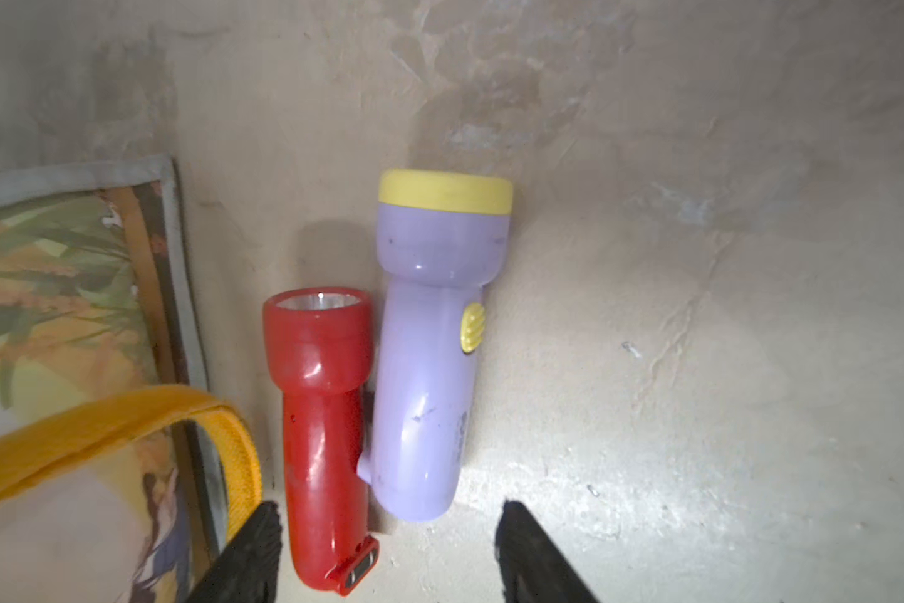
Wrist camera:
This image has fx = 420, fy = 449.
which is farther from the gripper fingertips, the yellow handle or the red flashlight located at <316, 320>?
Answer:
The yellow handle
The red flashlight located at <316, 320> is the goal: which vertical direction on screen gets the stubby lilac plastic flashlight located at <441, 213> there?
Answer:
Down
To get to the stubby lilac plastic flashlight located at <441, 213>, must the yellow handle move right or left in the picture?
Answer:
Right
